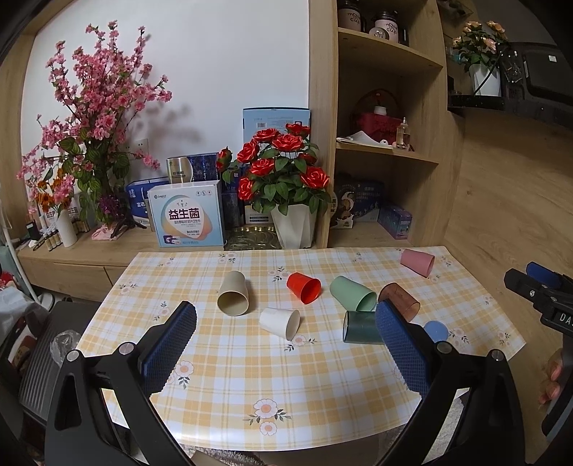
Camera-to-surface at (296, 297) range (centimeters)? 54.7 centimeters
dist the surface at (120, 337) to the surface at (321, 336) (centimeters)? 46.8 centimeters
How far apart are the surface at (296, 297) and the surface at (287, 84) in real space, point to point (centimeters)? 85.2 centimeters
what depth is the surface at (253, 221) at
Give it in centimeters. 98.7 centimeters
Work out how far the surface at (170, 68) is from the camera's viewpoint. Give it in centimeters. 71.9 centimeters
How far is the surface at (287, 84) from where the picture was taken (centimeters)? 81.6 centimeters
